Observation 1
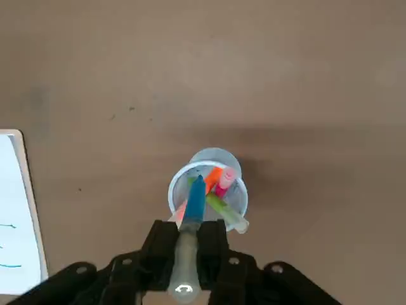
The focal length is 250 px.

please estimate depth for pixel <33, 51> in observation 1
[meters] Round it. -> around 0.35m
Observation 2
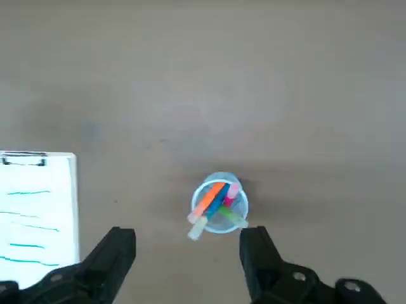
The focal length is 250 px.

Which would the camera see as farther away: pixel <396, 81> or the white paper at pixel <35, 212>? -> the white paper at pixel <35, 212>
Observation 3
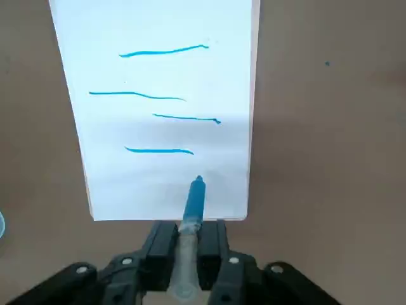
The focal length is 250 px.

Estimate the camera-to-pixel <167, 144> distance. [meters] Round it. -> around 0.31m
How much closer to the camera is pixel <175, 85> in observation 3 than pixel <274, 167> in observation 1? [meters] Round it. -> 0.06m
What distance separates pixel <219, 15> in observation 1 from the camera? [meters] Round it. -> around 0.32m
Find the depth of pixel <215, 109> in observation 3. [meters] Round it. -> around 0.30m
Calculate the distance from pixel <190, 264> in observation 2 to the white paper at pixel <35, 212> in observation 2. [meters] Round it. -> around 0.35m
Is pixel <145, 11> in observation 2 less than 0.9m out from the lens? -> yes
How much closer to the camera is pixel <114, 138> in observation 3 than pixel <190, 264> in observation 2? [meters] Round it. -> 0.19m
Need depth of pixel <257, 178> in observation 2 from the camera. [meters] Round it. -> around 0.48m
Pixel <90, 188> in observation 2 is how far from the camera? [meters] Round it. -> around 0.51m
